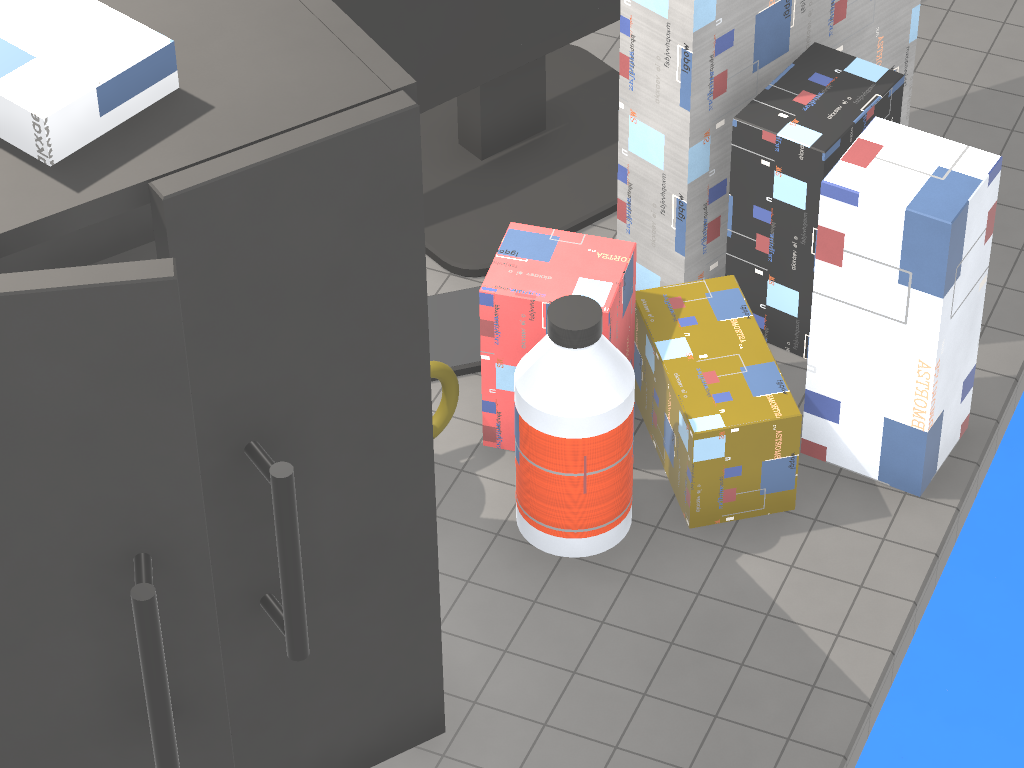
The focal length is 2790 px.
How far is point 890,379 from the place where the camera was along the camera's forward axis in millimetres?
1572

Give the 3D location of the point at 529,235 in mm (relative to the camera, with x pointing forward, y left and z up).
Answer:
(1611, -10, 86)

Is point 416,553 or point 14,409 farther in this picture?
point 416,553

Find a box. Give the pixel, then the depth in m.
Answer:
(898, 303), 1.536 m

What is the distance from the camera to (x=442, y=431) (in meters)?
1.663

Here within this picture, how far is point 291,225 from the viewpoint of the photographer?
1.212m

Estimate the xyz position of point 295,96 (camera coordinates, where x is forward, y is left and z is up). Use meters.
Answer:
(1.217, 0.094, 0.125)

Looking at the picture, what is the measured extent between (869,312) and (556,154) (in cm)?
36.4

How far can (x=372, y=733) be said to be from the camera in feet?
4.748

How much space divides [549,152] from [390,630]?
53.3cm

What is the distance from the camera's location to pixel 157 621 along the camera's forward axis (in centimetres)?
120.4

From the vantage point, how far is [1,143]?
3.918ft

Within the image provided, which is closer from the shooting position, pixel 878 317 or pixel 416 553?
pixel 416 553

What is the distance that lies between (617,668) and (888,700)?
100.5cm

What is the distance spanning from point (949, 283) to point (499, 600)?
30.3cm

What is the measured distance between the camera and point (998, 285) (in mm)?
1760

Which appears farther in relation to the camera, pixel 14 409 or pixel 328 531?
pixel 328 531

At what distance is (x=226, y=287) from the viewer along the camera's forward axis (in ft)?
3.977
